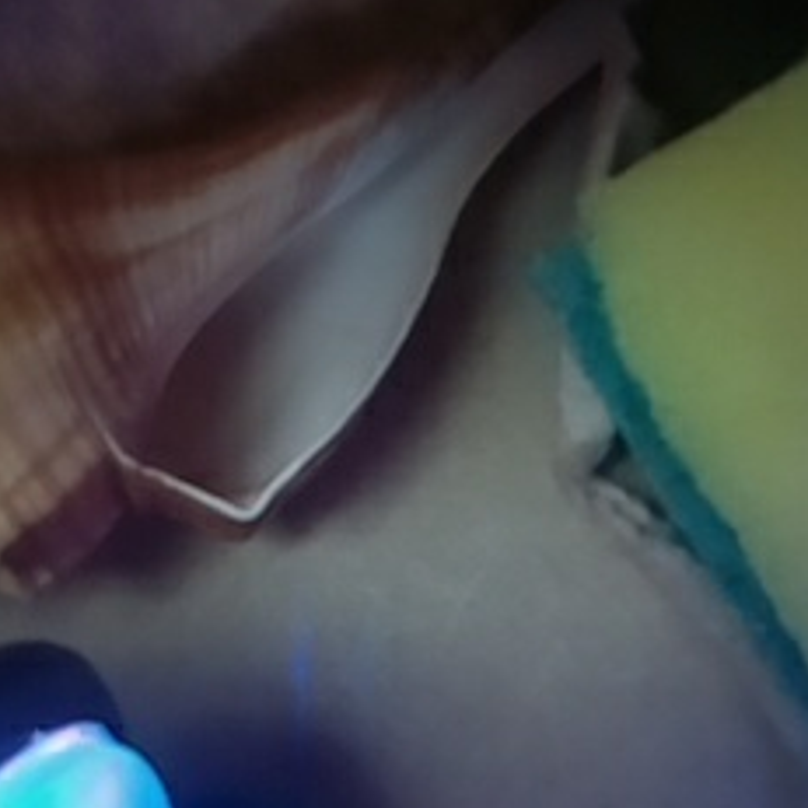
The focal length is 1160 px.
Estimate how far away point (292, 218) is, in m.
0.092
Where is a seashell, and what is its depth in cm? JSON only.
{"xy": [19, 323], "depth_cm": 7.8}
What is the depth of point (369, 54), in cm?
9.9
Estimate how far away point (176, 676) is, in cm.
9.6
